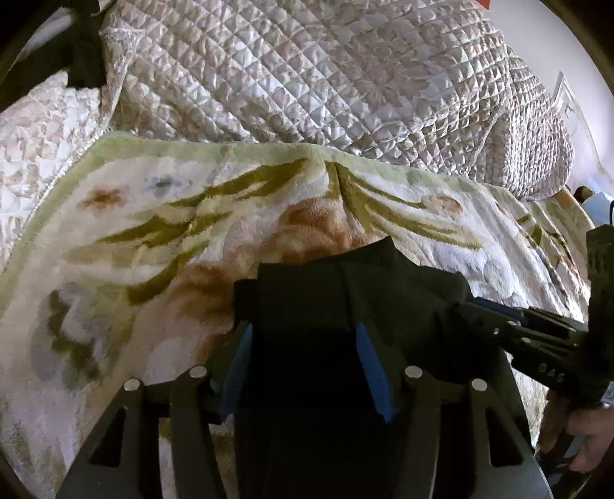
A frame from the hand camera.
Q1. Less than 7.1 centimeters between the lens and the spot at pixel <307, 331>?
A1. no

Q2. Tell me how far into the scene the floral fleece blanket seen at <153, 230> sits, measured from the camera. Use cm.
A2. approx. 18.8 centimeters

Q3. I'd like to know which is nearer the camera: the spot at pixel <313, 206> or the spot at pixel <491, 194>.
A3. the spot at pixel <313, 206>

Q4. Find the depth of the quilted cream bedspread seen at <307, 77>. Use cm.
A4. approx. 30.8 centimeters

